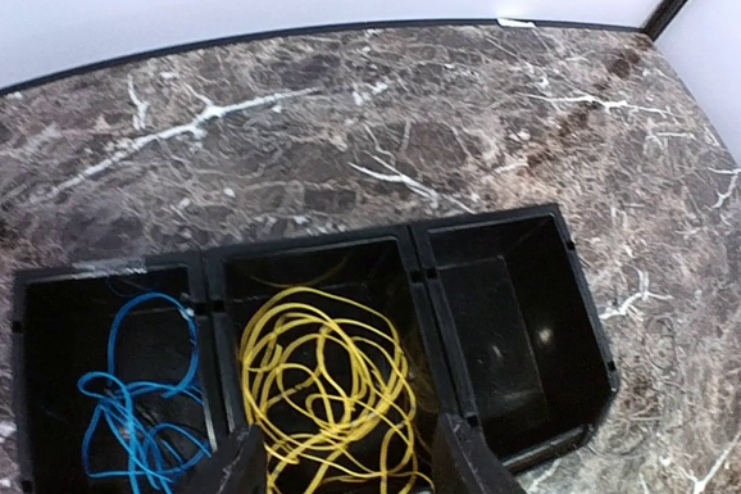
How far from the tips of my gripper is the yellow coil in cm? About 19.6 cm.
